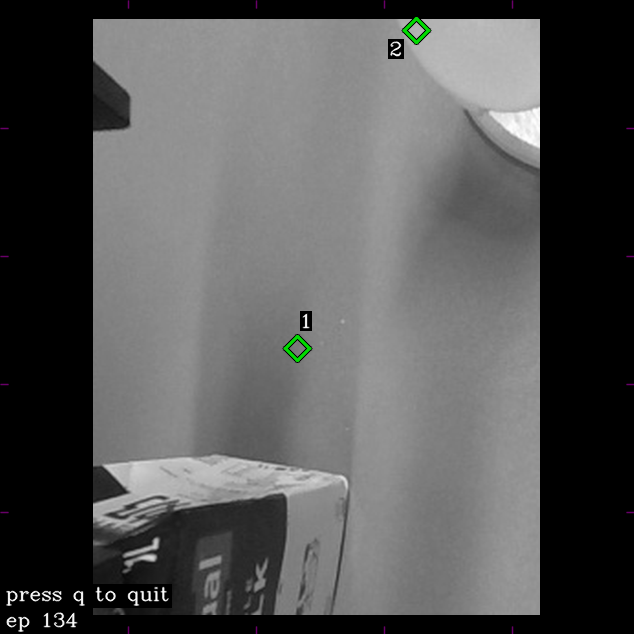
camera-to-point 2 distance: 224 mm
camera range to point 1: 353 mm
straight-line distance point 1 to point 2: 170 mm
